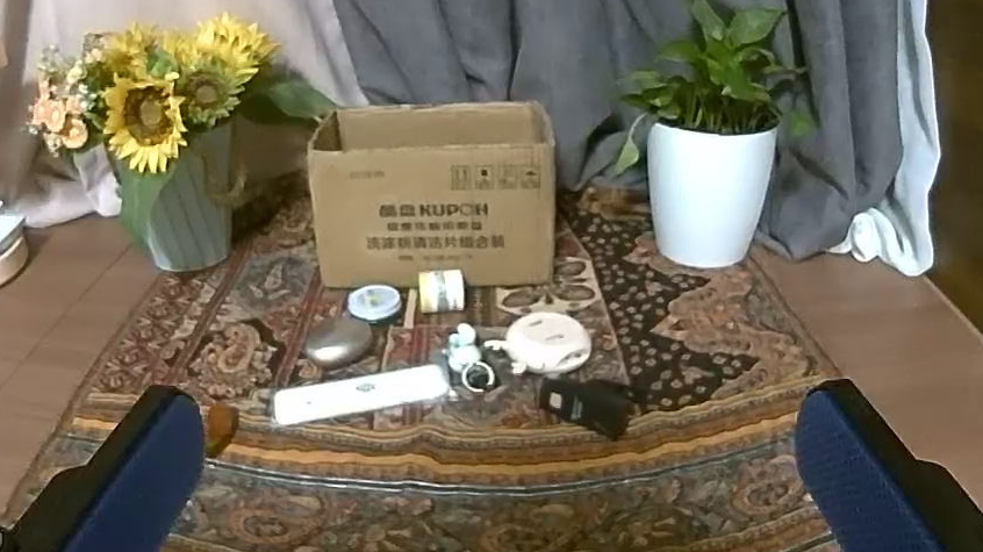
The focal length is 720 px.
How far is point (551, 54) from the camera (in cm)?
77.4
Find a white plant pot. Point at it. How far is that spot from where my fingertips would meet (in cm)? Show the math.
Where the fingertips would meet: at (503, 378), depth ≈ 12.9 cm
White plant pot: at (708, 181), depth ≈ 68.2 cm
Forward = object depth - fingertip depth = 68.2 - 12.9 = 55.3 cm
Right of the fingertips ≈ 20.5 cm
Down from the fingertips ≈ -3.6 cm
Distance = √(forward² + right² + down²) = √(55.3² + 20.5² + (-3.6)²) = 59.1 cm
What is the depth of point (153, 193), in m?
0.607
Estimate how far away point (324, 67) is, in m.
0.833
